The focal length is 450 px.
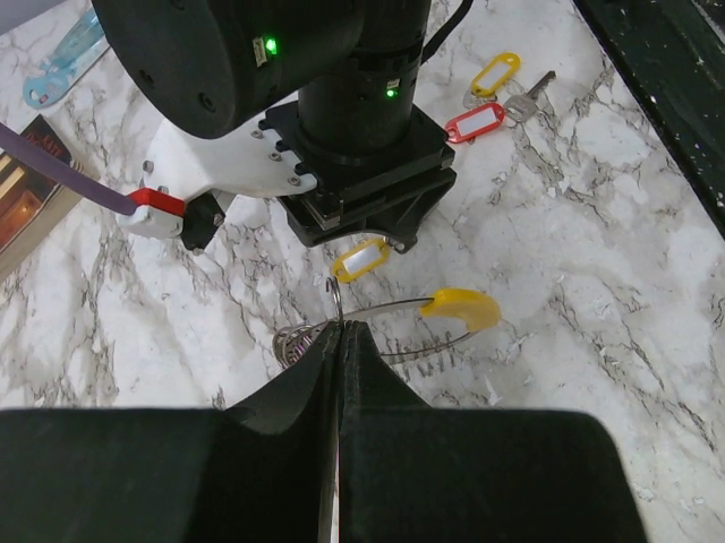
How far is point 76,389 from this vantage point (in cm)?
39.0

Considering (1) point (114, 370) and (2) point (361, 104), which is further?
(1) point (114, 370)

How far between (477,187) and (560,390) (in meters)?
0.16

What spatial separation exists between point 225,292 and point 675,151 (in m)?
0.36

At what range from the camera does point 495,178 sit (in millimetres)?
342

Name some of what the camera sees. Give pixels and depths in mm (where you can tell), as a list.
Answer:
- table (589, 260): 306 mm
- keyring (459, 307)

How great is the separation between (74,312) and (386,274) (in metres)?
0.30

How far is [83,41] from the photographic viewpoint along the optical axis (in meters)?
0.53

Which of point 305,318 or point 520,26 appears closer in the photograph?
point 305,318

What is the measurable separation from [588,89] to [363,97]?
0.24 meters

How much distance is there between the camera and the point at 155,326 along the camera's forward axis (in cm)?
38.6

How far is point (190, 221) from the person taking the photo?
0.636ft

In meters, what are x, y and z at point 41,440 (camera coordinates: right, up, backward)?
(-0.024, -0.012, -0.032)

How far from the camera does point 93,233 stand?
439 mm

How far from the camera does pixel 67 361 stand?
0.40m

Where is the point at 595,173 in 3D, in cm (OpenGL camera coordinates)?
(16.7, 7.6, -32.2)

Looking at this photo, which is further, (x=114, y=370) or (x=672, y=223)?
(x=114, y=370)

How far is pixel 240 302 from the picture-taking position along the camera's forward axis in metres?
0.37
